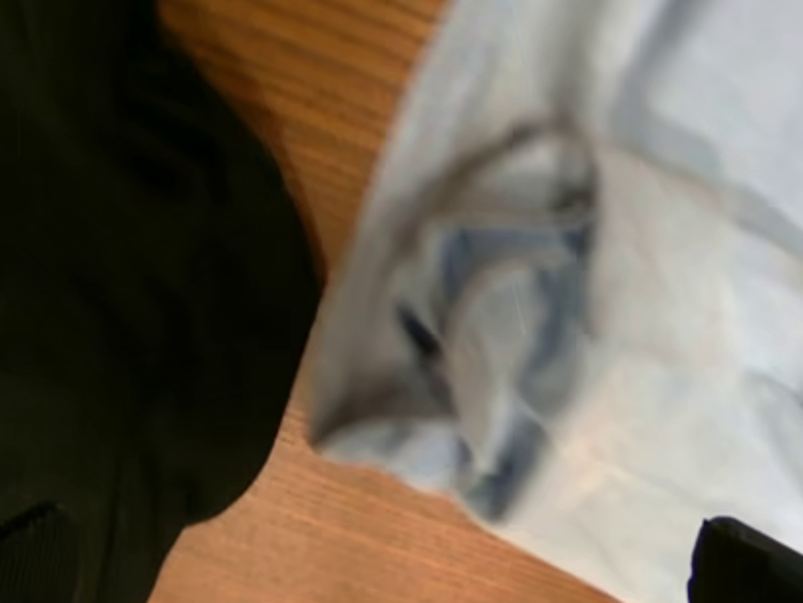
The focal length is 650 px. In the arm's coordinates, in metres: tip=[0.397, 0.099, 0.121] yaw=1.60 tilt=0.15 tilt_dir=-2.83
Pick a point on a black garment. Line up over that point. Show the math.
Black garment: pixel (34, 291)
Going straight down, the gripper lands at: (401, 297)
Offset right in the picture ≈ -0.117 m
Offset up in the picture ≈ 0.003 m
Picture right, in the arm's axes = (cos(yaw), sin(yaw)) = (cos(1.60), sin(1.60)) = (-0.029, 1.000)
Picture up, in the arm's axes = (-sin(yaw), cos(yaw)) = (-1.000, -0.029)
Move = offset right × picture right + offset up × picture up = -0.117 × (-0.029, 1.000) + 0.003 × (-1.000, -0.029) = (0.000, -0.117) m
Goal = tip + move = (0.397, 0.099) + (0.000, -0.117) = (0.397, -0.018) m
Distance to move = √(0.000² + (-0.117)²) = 0.117 m
Lined up already (within 0.02 m)? 0.117 ≥ 0.02, so no
